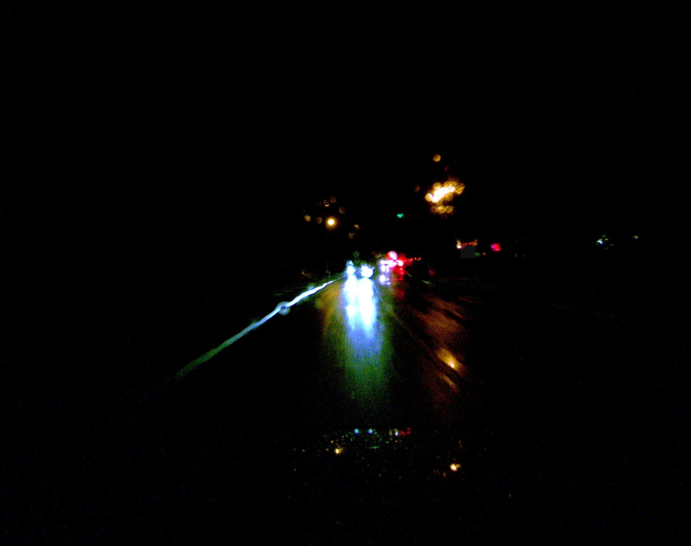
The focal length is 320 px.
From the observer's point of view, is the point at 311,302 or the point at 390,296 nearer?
the point at 311,302

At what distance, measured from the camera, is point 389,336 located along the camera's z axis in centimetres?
907

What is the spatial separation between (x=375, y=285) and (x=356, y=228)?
78.9ft

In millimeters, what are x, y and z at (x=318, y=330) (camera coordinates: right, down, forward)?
(-696, 1475, 8114)

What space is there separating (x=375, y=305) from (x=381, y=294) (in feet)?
22.0

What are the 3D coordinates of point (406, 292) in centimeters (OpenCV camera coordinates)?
(458, 146, 2365)

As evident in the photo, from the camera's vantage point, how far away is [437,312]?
13.3 m

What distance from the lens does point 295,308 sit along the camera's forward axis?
42.0 ft

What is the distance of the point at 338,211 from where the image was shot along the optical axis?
2288 inches

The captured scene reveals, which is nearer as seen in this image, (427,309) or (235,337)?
(235,337)

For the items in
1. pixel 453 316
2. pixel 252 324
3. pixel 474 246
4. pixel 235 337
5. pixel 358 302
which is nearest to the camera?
pixel 235 337

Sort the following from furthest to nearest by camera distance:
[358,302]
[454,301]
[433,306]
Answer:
[358,302] > [454,301] > [433,306]

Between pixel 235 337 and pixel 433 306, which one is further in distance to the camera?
pixel 433 306

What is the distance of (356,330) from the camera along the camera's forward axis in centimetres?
1013

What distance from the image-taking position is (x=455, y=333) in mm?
9069

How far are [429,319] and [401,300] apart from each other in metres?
6.76

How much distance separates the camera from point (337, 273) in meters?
39.8

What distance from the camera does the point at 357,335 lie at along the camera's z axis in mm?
9351

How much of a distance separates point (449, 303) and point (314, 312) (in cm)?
800

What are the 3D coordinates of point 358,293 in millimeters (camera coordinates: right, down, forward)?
(980, 1582, 24233)

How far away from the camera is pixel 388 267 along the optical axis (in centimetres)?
7800

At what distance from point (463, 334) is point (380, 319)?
12.3ft

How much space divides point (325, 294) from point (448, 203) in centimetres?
1125
